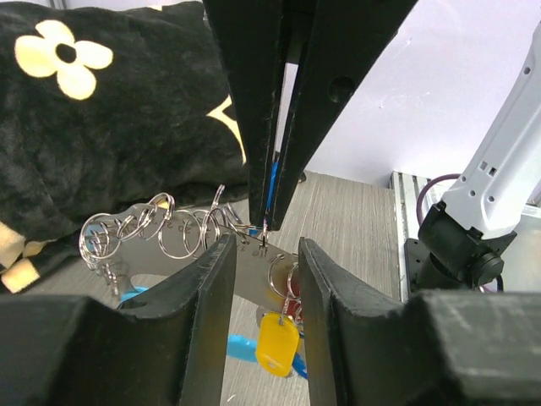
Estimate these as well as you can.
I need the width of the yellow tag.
0.019 m
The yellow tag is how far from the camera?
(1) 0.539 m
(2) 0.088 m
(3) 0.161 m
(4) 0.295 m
(3)
